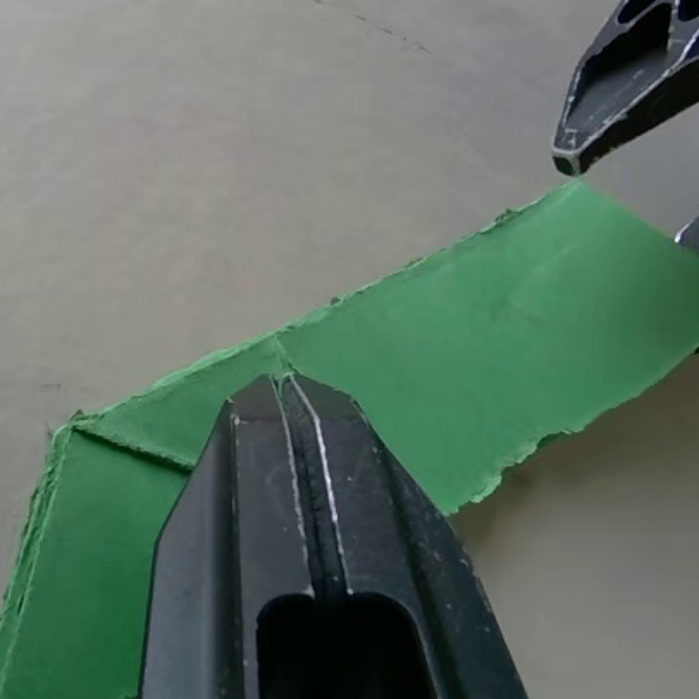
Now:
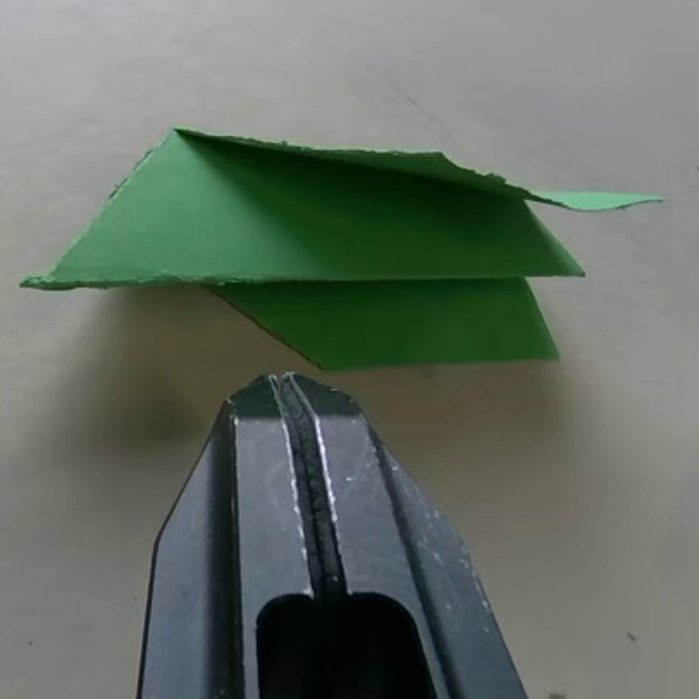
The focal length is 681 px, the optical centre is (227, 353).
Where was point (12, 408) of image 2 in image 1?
out of view
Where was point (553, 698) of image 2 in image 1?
out of view
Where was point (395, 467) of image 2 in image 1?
on the gripper
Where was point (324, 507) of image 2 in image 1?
on the gripper
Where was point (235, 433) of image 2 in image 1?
on the gripper
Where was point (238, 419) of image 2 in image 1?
on the gripper
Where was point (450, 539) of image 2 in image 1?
on the gripper
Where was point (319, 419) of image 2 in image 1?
on the gripper
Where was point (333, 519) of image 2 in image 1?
on the gripper
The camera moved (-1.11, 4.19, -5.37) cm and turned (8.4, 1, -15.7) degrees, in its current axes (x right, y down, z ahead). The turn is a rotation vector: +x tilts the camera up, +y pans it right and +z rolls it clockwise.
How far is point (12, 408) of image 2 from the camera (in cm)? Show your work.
In image 1: out of view, so can't triangulate
Depth by eye ≈ 11.1 cm
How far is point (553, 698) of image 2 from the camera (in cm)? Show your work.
In image 1: out of view, so can't triangulate
Depth by eye ≈ 11.9 cm
